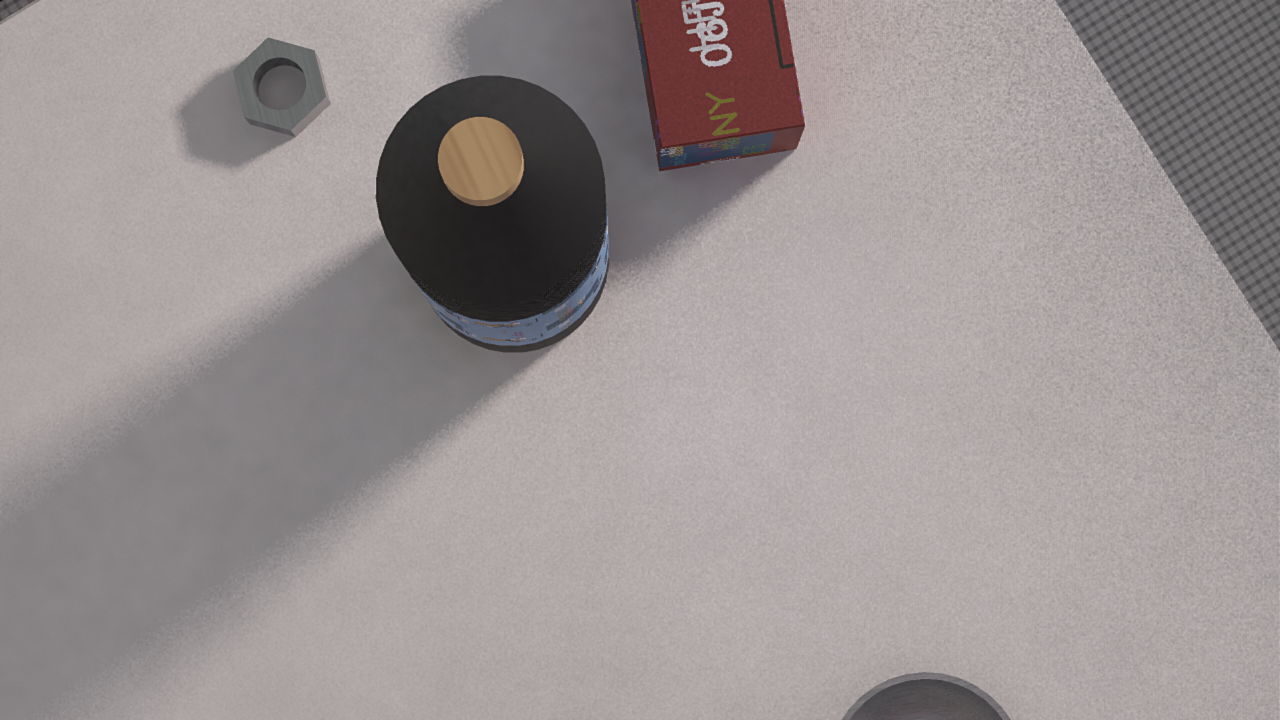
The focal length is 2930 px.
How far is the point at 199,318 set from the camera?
1.35 m

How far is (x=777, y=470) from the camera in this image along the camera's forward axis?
134.7 centimetres

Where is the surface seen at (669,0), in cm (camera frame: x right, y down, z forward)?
(1.3, -15.8, 129.3)

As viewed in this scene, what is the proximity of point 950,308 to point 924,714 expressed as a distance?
0.612 ft

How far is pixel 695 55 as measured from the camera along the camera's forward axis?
50.85 inches

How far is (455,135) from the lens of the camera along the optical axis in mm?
1045

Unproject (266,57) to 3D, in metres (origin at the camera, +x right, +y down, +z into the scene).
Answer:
(-0.171, -0.138, 1.341)

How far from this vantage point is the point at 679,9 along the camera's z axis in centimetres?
129.3

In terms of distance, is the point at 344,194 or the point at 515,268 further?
the point at 344,194

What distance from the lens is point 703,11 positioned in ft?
4.24

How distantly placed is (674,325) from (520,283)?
24.9 cm

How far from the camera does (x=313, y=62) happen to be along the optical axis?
134.1 cm

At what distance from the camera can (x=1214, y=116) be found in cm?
209.6

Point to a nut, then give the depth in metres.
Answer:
[272,59], 1.343 metres

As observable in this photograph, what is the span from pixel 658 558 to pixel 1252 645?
0.901 feet

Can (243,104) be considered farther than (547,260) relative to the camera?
Yes

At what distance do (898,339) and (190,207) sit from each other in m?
0.33
